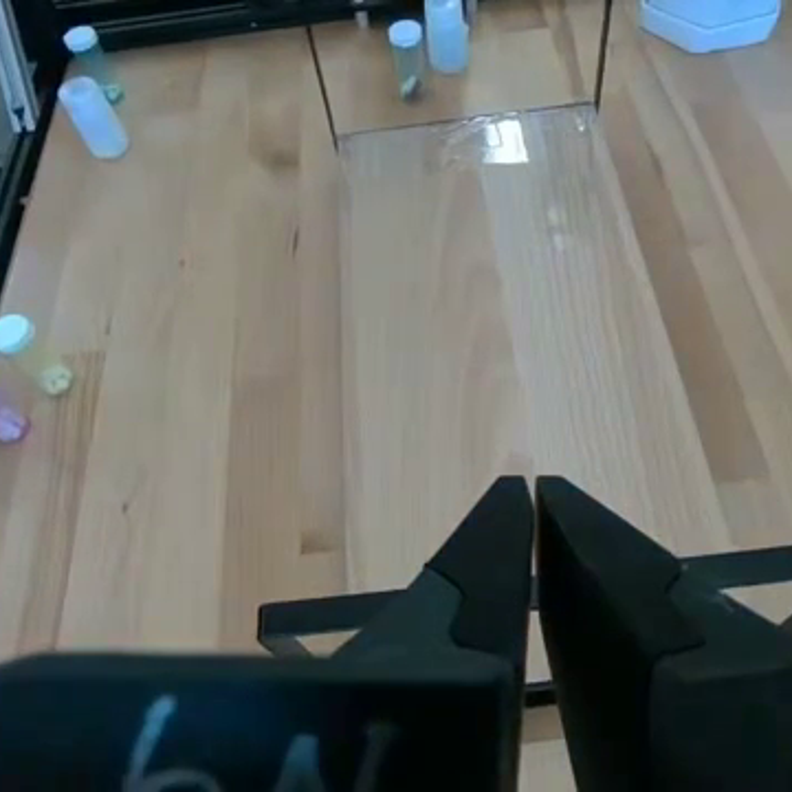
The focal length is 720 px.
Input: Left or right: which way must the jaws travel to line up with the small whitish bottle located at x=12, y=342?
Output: Easy: left.
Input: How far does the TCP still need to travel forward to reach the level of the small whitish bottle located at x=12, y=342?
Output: Approx. 32.9 cm.
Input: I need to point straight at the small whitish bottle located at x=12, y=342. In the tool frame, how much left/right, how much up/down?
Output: Go 29.2 cm to the left and 7.2 cm down.
